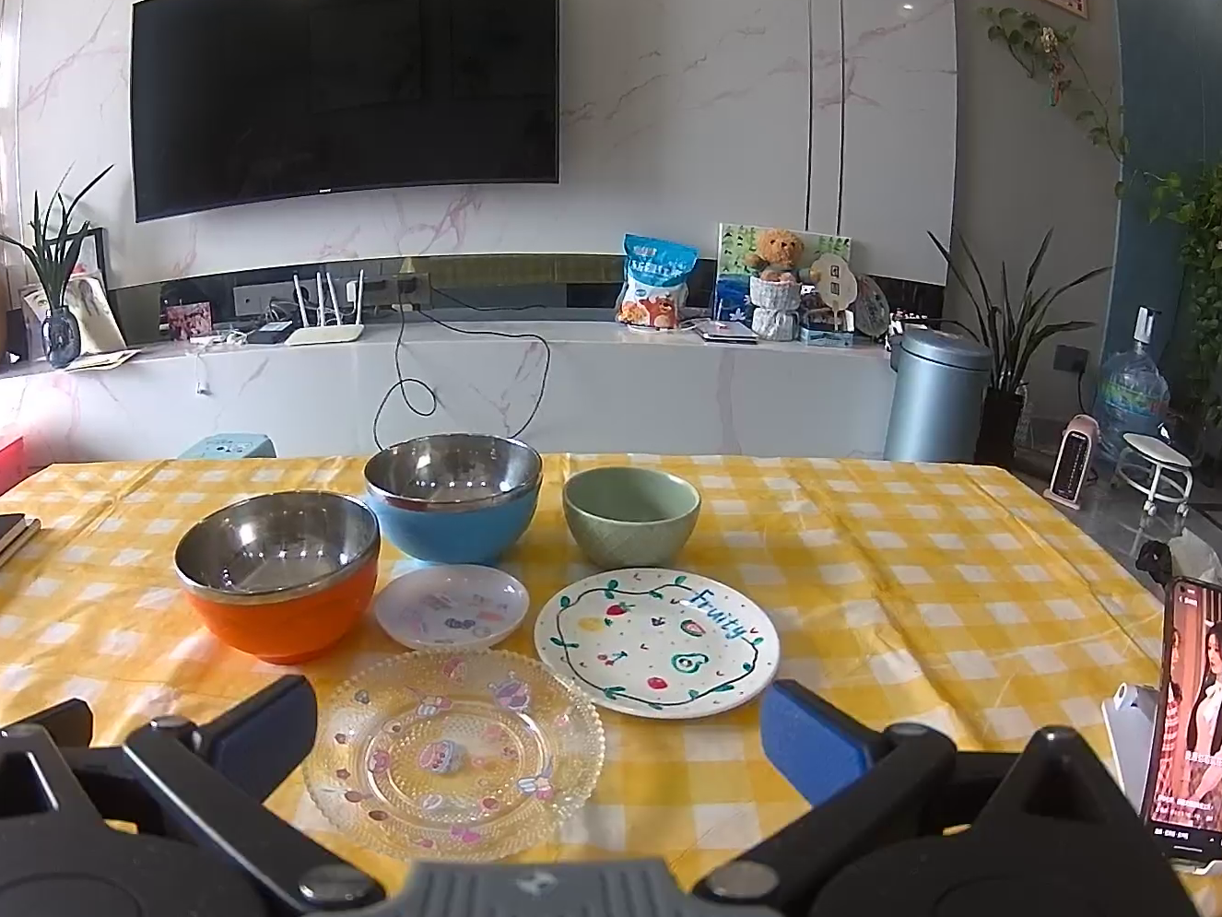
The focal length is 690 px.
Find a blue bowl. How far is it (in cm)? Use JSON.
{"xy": [447, 511], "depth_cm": 41.2}
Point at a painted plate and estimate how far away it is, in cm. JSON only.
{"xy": [652, 640], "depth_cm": 38.9}
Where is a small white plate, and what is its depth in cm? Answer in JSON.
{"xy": [447, 603], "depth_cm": 42.7}
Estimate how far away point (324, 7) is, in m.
1.280
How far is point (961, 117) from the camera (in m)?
1.429
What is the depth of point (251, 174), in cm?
147.6
